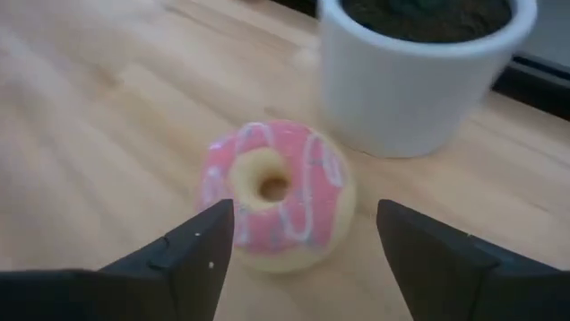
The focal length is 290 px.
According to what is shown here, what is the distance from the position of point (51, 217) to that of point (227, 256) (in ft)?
0.47

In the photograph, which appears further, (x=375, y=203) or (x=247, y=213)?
(x=375, y=203)

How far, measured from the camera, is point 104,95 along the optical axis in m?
0.23

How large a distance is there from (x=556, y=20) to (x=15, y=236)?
15.68 inches

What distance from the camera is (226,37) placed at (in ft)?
0.85

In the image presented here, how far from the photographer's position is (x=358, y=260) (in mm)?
147

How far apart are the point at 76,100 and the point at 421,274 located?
26.1 centimetres

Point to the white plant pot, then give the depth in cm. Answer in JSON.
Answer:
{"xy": [426, 72], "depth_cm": 12.3}

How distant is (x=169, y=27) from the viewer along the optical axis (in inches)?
10.77

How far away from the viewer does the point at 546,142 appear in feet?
0.58

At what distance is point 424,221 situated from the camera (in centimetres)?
8.6

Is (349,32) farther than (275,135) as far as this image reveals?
No

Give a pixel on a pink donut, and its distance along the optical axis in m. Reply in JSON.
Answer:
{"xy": [276, 193], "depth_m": 0.152}

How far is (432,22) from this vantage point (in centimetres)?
13.1

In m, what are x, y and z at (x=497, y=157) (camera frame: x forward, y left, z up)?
(0.174, -0.127, 0.002)

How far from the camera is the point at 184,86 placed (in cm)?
22.7

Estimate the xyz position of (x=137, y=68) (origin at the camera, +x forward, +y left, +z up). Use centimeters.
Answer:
(24.3, 12.4, 7.7)

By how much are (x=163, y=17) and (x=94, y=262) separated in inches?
9.18

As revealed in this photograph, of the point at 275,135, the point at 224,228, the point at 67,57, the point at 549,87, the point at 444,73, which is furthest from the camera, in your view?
the point at 67,57
